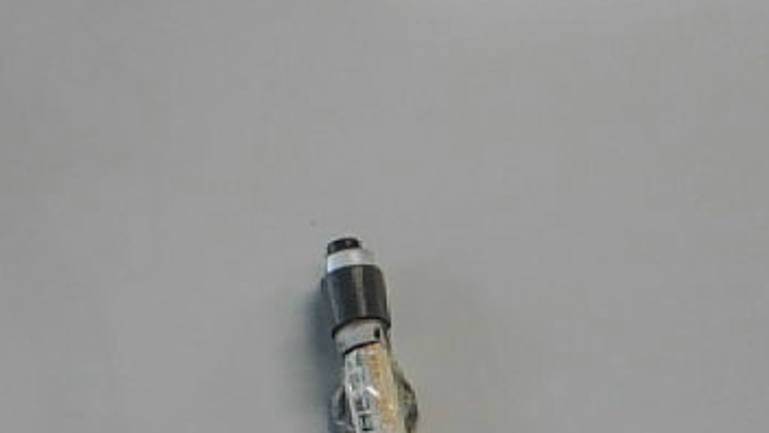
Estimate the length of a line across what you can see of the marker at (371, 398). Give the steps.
Real size ~ 2.9 cm
Edge pixels: (334, 402), (414, 394)
Size in the image = sqrt((414 - 334)**2 + (402 - 394)**2) = 80 px
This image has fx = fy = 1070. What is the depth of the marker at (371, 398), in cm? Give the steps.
Distance from the camera = focal length * real size / size in the image = 1070 * 2.9 / 80 = 38.8 cm
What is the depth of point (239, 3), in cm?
43.7
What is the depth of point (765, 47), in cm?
42.1
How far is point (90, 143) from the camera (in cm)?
42.3
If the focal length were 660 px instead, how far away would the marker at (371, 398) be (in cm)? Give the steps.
Distance from the camera = focal length * real size / size in the image = 660 * 2.9 / 80 = 23.9 cm
